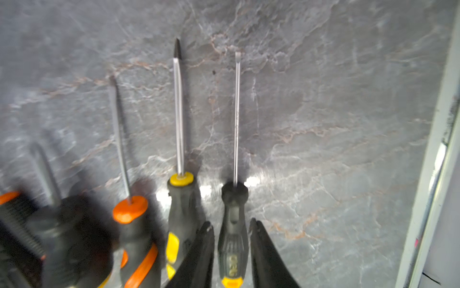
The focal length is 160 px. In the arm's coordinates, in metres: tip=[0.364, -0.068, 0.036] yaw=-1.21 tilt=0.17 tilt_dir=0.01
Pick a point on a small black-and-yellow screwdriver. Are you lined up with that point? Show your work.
Small black-and-yellow screwdriver: at (232, 239)
Spot straight below the gripper: (230, 219)
Gap right in the image ≈ 0.001 m
Gap up in the image ≈ -0.013 m
Image right, in the arm's axes = (cos(yaw), sin(yaw)) = (cos(-1.21), sin(-1.21)) = (0.353, -0.936)
Image up, in the arm's axes = (-sin(yaw), cos(yaw)) = (0.936, 0.353)
Move = gap right × image right + gap up × image up = 0.001 × (0.353, -0.936) + (-0.013) × (0.936, 0.353) = (-0.012, -0.006) m
Goal = tip + move = (0.364, -0.068) + (-0.012, -0.006) = (0.352, -0.074) m
Distance to move = √((-0.012)² + (-0.006)²) = 0.013 m
Lined up (within 0.02 m)? 0.013 < 0.02, so yes
